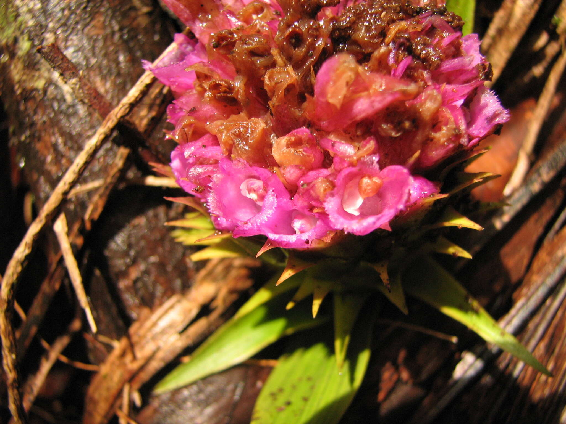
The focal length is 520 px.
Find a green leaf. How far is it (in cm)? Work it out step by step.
Pixel: (241, 341)
Edges: (154, 389), (309, 304)
Span in pixels = sqrt((309 - 154)**2 + (389 - 304)**2) = 177 px
Real span ~ 2.7 cm
Depth = focal length * real span / span in pixels = 520 * 2.7 / 177 = 7.9 cm
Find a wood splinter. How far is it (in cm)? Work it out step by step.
Pixel: (73, 268)
Edges: (59, 215), (94, 332)
Span in pixels = sqrt((94 - 59)**2 + (332 - 215)**2) = 122 px
Real span ~ 1.9 cm
Depth = focal length * real span / span in pixels = 520 * 1.9 / 122 = 8.1 cm
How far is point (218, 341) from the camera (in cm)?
8.0
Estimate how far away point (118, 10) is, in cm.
8.5
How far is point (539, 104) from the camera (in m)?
0.094
